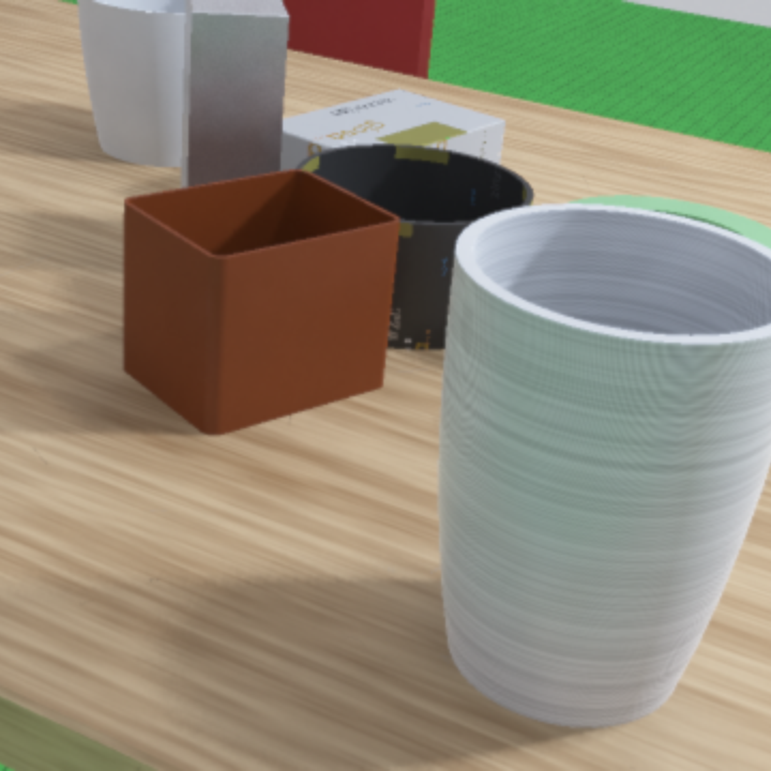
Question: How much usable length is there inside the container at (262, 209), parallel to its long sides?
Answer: 86 millimetres

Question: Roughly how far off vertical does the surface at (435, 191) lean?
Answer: 2 deg

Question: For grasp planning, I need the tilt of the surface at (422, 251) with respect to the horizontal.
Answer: 89 deg

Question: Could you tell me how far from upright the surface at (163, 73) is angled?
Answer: 7 deg

